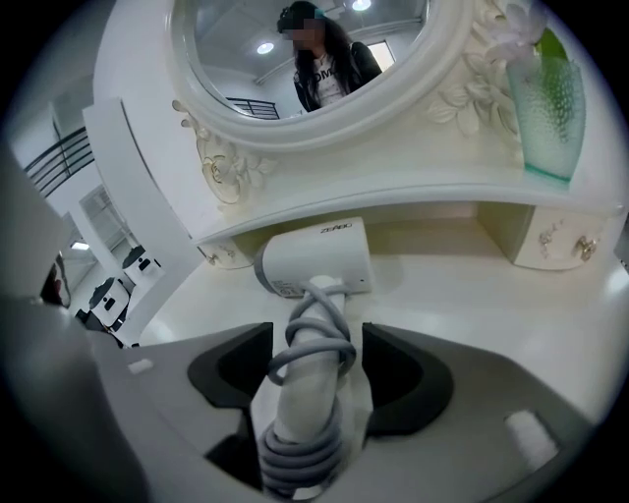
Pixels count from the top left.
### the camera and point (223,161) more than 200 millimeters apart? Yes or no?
Yes.

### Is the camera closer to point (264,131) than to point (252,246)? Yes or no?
Yes.

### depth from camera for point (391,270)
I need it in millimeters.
152 millimeters.

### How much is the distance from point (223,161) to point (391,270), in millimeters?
347 millimeters.

